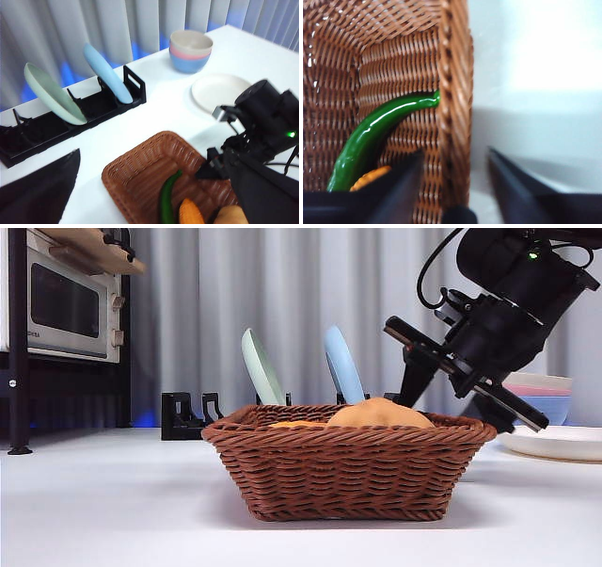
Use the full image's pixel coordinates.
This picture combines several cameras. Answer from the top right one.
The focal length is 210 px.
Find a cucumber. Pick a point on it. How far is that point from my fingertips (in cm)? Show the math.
Where the fingertips would meet: pixel (456, 152), depth ≈ 13.4 cm
Cucumber: pixel (373, 135), depth ≈ 18.1 cm
Ahead = object depth − fingertip depth = 18.1 − 13.4 = 4.7 cm
Right of the fingertips ≈ -7.1 cm
Down from the fingertips ≈ -0.5 cm
Straight-line distance = √(ahead² + right² + down²) = √(4.7² + (-7.1)² + (-0.5)²) = 8.5 cm
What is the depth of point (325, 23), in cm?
19.4
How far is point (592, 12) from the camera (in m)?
0.131
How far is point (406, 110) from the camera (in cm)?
17.4
